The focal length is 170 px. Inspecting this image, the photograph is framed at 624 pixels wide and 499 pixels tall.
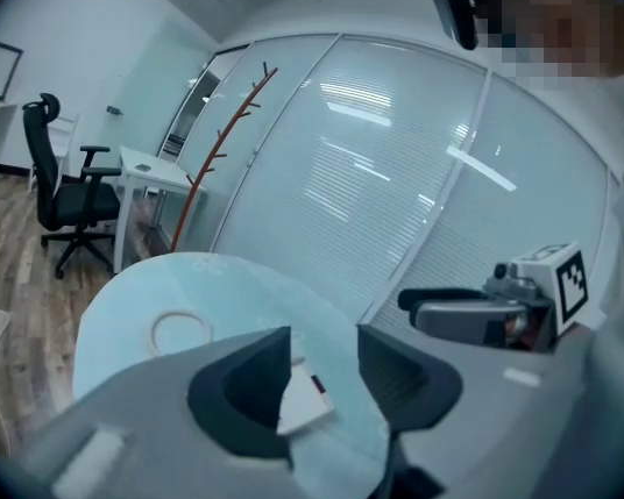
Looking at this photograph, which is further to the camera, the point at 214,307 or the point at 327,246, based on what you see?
the point at 327,246

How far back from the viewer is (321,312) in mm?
672

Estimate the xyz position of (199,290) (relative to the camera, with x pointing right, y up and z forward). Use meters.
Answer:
(-0.312, -0.115, 0.439)

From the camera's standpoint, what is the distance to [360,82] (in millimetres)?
781

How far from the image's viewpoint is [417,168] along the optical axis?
0.71 meters

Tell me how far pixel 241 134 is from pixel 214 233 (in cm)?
75.7

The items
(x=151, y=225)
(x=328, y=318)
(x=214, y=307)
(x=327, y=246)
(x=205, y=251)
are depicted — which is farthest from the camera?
(x=151, y=225)

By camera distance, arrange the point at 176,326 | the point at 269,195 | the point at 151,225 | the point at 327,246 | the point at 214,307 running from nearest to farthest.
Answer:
the point at 176,326 < the point at 214,307 < the point at 327,246 < the point at 269,195 < the point at 151,225

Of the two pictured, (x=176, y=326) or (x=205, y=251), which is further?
(x=205, y=251)

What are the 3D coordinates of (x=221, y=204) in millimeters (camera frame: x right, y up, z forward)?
(-646, 321, 1157)

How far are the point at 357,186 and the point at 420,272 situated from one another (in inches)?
19.94

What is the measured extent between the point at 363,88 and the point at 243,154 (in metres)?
0.88

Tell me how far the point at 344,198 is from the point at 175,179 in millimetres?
1158

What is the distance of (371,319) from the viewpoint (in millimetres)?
809

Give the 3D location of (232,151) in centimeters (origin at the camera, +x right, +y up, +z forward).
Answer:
(-59.2, 71.8, 113.1)

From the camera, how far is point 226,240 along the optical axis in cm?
114.1

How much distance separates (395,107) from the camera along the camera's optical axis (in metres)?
0.72

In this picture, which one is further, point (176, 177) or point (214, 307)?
point (176, 177)

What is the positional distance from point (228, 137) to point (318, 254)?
115.0 centimetres

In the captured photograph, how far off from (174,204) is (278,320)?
1689 millimetres

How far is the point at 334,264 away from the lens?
0.87 m

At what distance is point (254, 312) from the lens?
493 mm

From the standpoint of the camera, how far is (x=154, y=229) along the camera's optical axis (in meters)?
1.51
